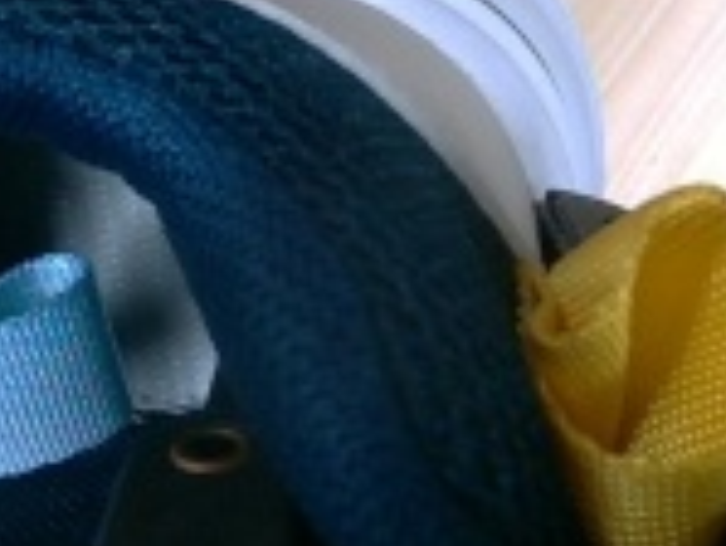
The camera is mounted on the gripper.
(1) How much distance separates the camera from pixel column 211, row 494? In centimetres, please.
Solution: Somewhere near 7.0 cm.
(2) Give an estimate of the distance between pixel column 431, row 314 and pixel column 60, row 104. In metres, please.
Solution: ~0.028 m
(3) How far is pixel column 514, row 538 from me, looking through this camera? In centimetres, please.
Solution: Depth: 6.6 cm.
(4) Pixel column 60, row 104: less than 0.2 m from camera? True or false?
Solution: True.
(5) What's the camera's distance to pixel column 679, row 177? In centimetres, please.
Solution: 38.0 cm or so.
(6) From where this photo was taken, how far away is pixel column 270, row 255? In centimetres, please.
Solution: Depth: 6.8 cm.
